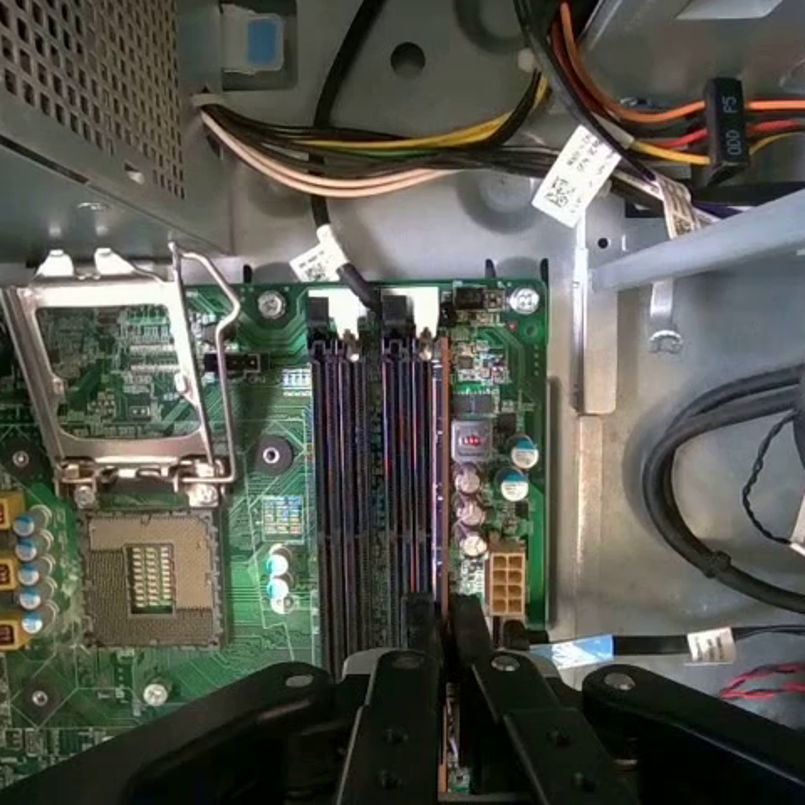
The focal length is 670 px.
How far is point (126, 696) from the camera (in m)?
0.204
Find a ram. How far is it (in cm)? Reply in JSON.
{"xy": [440, 503], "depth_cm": 18.6}
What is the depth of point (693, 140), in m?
0.164
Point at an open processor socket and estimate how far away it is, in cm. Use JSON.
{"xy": [153, 579], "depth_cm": 19.9}
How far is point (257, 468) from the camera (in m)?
0.195
